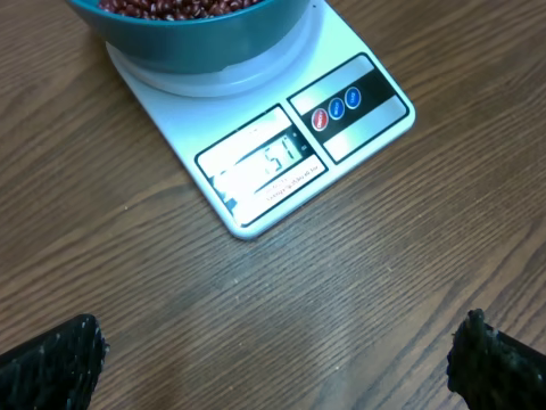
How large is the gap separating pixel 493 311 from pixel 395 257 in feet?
0.23

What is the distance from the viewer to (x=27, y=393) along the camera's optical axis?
0.232 ft

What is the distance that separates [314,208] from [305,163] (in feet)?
0.10

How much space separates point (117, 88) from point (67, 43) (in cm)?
5.8

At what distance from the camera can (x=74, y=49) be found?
0.28 meters

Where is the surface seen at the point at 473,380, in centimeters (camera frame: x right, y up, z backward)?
(4.9, -4.3, -8.8)

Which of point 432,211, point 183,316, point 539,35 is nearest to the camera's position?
point 183,316

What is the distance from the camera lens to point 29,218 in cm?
24.4

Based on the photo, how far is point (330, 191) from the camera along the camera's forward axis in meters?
0.25

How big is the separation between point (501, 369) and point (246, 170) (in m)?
0.18

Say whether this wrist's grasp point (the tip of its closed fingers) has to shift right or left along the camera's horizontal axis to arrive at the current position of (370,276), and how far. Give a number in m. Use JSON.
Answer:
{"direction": "right", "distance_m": 0.060}

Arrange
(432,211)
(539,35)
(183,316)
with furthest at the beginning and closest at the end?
(539,35) → (432,211) → (183,316)

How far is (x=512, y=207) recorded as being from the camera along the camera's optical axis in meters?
0.25

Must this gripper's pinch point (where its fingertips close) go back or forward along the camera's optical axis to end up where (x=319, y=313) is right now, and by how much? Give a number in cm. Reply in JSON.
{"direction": "forward", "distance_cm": 13.3}

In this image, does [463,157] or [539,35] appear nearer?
[463,157]

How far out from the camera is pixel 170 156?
0.26 meters

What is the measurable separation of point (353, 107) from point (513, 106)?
0.13m

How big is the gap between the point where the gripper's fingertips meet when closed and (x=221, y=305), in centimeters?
14.1

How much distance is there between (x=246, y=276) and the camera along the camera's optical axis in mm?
234

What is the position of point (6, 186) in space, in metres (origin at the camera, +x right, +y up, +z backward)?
(-0.178, 0.013, -0.250)

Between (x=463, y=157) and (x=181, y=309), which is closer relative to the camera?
(x=181, y=309)

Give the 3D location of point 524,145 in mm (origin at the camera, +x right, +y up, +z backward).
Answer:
(184, 44, -262)

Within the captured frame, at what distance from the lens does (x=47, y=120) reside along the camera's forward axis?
265mm

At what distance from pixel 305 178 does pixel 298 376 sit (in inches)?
4.73

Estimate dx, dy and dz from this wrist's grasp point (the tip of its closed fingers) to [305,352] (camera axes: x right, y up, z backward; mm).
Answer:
(17, -55, -126)

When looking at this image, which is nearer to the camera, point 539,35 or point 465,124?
point 465,124

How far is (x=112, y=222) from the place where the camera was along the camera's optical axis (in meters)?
0.24
